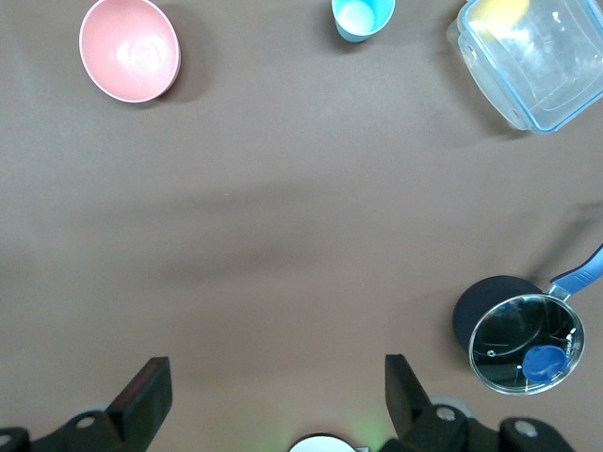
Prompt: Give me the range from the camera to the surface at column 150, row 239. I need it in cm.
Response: The camera is 61.2 centimeters from the surface at column 150, row 239.

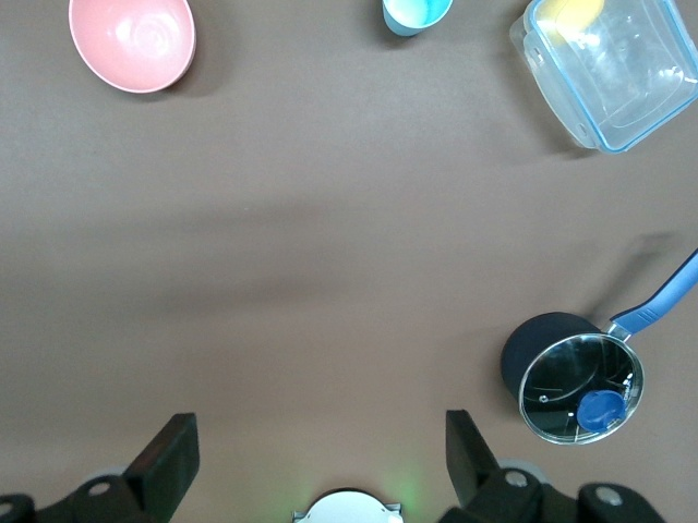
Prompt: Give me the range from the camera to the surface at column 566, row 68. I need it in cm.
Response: The camera is 48.7 centimeters from the surface at column 566, row 68.

